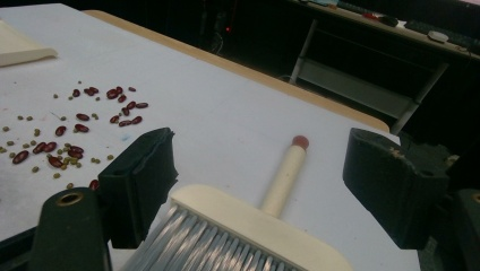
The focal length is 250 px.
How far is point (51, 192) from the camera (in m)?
0.210
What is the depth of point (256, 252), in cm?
19.8
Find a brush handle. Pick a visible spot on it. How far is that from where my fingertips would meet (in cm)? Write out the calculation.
Where the fingertips would meet: at (259, 149), depth ~ 11.2 cm
Brush handle: at (275, 199), depth ~ 25.2 cm
Ahead = object depth - fingertip depth = 25.2 - 11.2 = 14.0 cm
Right of the fingertips ~ 2.8 cm
Down from the fingertips ~ 5.9 cm
Straight-line distance = sqrt(ahead**2 + right**2 + down**2) = sqrt(14.0**2 + 2.8**2 + 5.9**2) = 15.4 cm
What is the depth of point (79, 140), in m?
0.264
